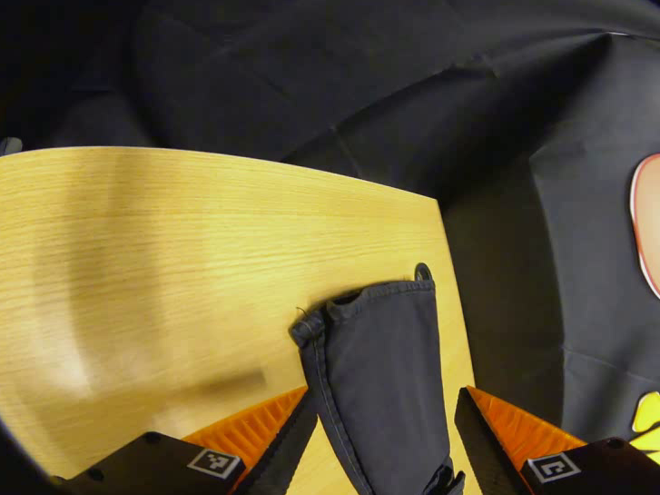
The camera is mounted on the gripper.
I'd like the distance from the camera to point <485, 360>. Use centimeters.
47.3 cm

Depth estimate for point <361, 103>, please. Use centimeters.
44.6 cm

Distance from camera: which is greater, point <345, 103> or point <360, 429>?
Point <345, 103>

